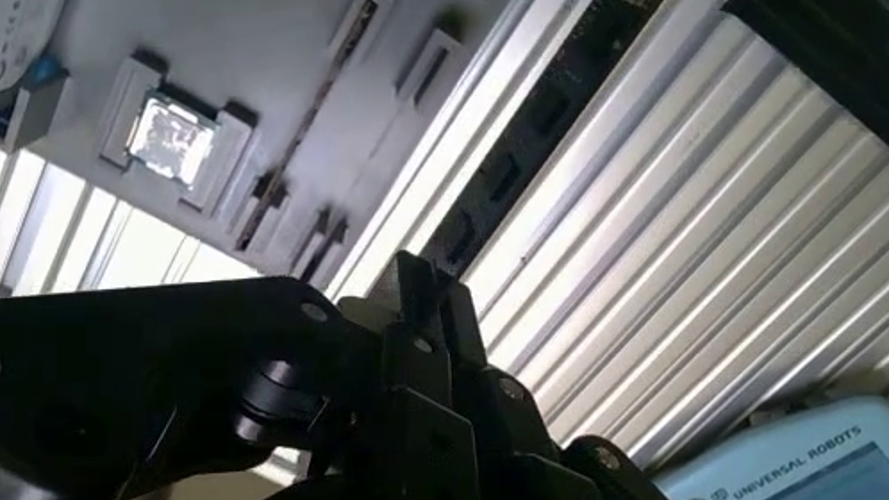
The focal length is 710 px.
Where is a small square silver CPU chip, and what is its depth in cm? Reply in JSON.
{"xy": [172, 141], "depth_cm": 33.5}
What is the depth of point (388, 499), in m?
0.08
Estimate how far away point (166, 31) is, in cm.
32.0
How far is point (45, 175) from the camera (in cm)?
36.5
